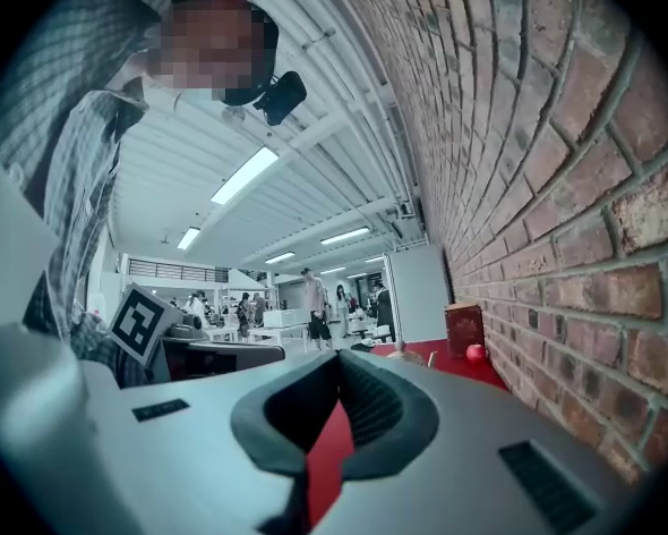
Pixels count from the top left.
nearest pick (pixel (211, 229), pixel (275, 135)):
pixel (275, 135)
d(pixel (313, 227), pixel (211, 229)):
2.26 m
pixel (308, 328)–pixel (383, 279) distance:
2.15 m
pixel (383, 279) depth estimate:
4.00 m
